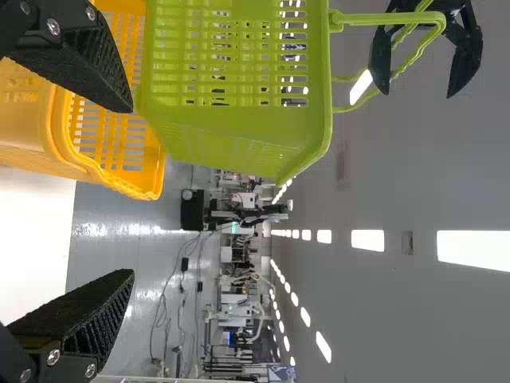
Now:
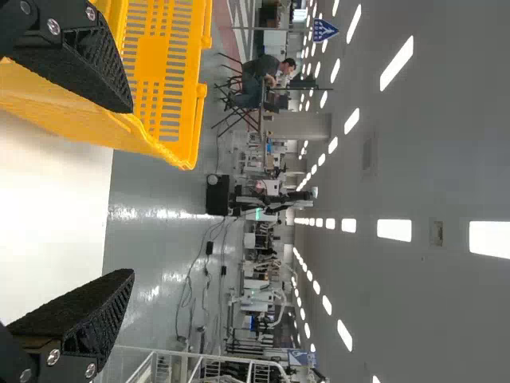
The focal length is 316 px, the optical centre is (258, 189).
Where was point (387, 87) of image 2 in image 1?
[357, 101]
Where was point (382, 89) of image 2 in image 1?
[352, 104]
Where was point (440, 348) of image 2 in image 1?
[415, 355]
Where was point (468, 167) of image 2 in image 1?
[434, 178]
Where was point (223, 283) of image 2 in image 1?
[199, 300]
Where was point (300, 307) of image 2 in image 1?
[279, 320]
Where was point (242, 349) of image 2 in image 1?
[221, 367]
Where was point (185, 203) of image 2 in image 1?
[159, 219]
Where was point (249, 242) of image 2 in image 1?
[226, 256]
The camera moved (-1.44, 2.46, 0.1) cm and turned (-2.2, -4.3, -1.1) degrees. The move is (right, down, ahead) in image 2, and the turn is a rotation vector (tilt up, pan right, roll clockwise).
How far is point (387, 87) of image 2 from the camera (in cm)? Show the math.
In image 1: (357, 101)
Lens distortion: small
Without the rotation = (357, 101) rotated by (2.2, 4.3, 1.1) degrees = (387, 87)
Disparity in x = 387 - 387 = 0 px, too small to triangulate
Depth ≈ 492.2 cm
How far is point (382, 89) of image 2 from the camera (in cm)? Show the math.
In image 1: (352, 104)
Lens distortion: small
Without the rotation = (352, 104) rotated by (2.2, 4.3, 1.1) degrees = (382, 91)
Disparity in y = 91 - 89 = 2 px, too small to triangulate
Depth ≈ 513.6 cm
